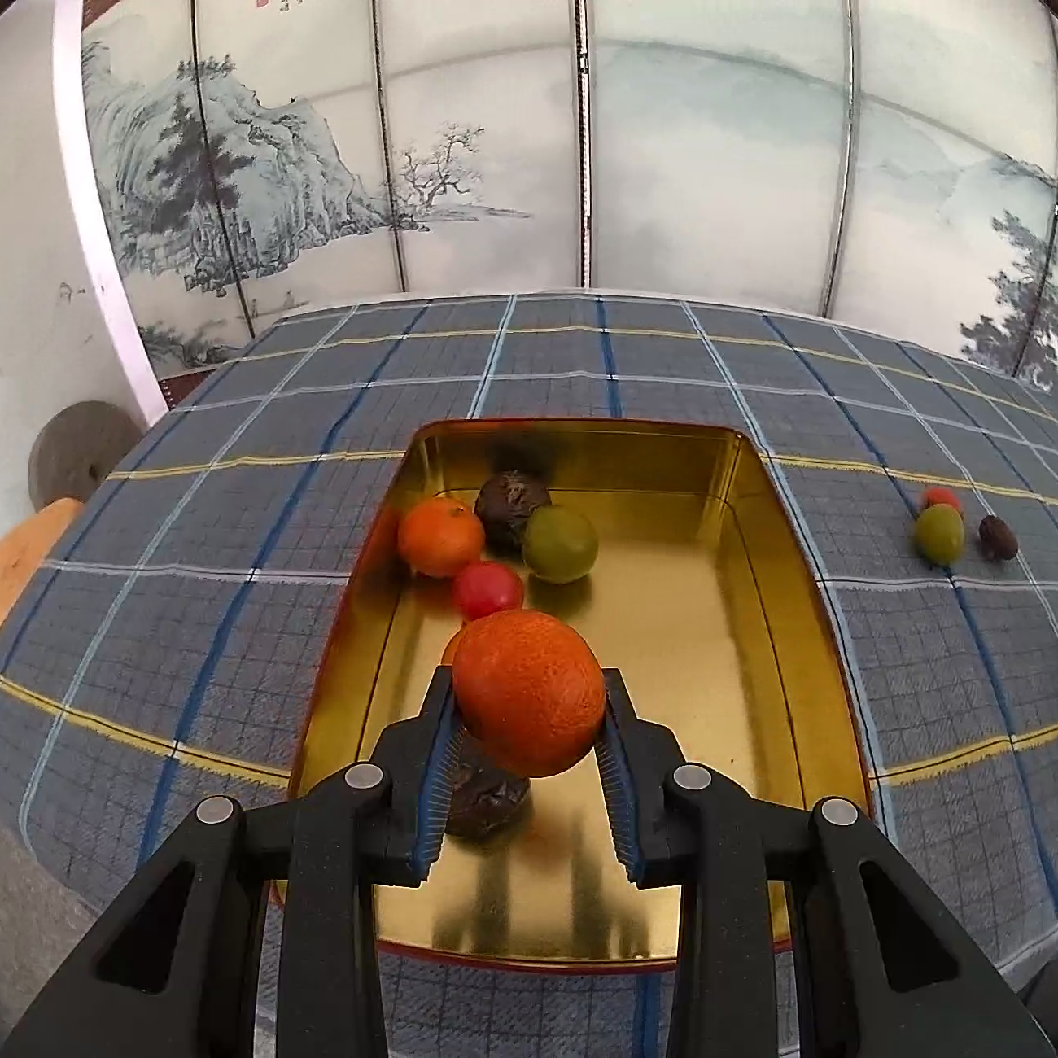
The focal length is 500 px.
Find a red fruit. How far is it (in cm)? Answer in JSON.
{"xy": [483, 589], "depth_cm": 20.3}
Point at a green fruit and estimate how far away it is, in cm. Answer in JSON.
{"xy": [561, 545], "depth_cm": 21.7}
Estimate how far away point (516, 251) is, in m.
0.880
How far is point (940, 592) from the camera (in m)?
0.217
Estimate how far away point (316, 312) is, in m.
0.580
